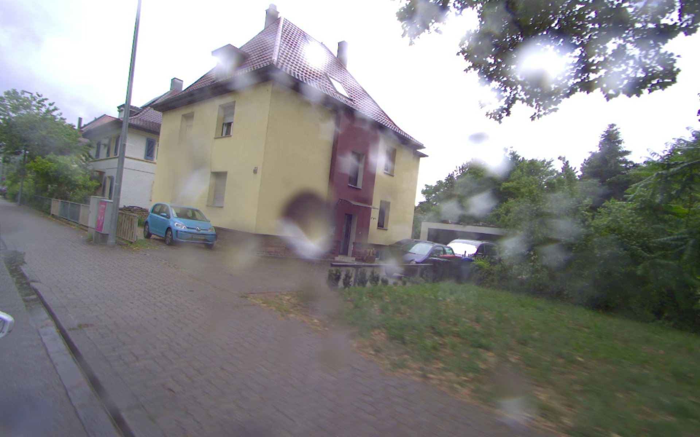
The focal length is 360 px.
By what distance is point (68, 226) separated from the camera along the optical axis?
52.4 feet

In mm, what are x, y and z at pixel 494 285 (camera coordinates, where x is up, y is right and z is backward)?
(-1792, 4641, -11651)

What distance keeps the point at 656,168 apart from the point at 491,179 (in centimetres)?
3136

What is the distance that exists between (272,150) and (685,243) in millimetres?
12831

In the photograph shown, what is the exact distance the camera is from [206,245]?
44.9ft

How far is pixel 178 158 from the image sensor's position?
18.7 m

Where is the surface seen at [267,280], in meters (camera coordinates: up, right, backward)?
(-1.18, -1.96, -8.37)

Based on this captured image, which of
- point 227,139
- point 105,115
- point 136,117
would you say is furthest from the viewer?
point 105,115

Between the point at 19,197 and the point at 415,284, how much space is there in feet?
109

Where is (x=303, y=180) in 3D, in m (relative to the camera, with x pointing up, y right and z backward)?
(1.99, -2.06, -15.42)

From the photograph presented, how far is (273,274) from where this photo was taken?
31.6 ft

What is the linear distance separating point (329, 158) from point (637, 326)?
12.4 m

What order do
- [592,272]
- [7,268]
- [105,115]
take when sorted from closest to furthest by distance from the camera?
[7,268]
[592,272]
[105,115]

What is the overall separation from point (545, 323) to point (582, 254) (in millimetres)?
4183

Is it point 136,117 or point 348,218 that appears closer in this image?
point 348,218

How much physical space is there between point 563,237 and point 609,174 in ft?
97.9

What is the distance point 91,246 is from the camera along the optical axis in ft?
34.8

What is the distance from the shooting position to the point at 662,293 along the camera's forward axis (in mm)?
9540

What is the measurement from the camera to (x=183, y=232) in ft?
41.6

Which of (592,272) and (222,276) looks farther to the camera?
(592,272)

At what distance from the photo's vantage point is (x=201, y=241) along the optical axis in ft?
43.2

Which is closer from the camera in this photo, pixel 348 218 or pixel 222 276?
pixel 222 276

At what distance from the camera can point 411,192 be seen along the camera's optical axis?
23.4 meters
